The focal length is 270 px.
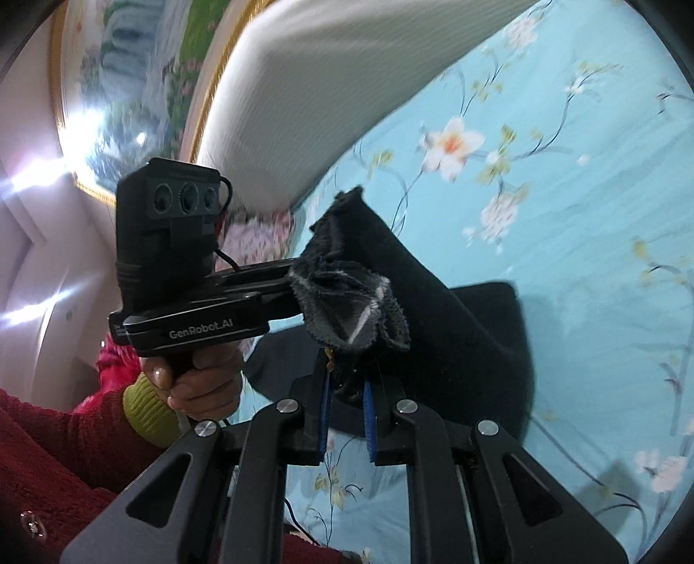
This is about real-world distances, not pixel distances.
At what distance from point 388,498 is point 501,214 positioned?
0.963 feet

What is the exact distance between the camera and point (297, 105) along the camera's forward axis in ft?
1.475

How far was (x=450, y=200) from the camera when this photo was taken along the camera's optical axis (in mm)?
292

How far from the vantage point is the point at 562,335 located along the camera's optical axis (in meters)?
0.135

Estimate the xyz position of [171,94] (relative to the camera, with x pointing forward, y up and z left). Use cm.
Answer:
(61.0, 69.0, 61.4)

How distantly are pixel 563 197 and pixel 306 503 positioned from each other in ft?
1.477

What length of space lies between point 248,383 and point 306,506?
32.0 centimetres

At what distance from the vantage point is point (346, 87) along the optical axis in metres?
0.400

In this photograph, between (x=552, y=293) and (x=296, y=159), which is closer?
(x=552, y=293)

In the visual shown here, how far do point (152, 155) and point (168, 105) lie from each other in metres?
0.302

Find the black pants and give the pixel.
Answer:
[433,304]

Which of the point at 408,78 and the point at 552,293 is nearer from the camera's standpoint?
the point at 552,293

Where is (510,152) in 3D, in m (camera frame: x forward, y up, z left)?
(0.220, 0.146, -0.181)

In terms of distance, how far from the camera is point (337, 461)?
0.264 metres

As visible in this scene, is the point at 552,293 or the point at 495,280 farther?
the point at 495,280

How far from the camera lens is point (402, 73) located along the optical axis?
1.157ft

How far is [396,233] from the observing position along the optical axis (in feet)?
1.176

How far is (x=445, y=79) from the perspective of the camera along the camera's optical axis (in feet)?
1.080
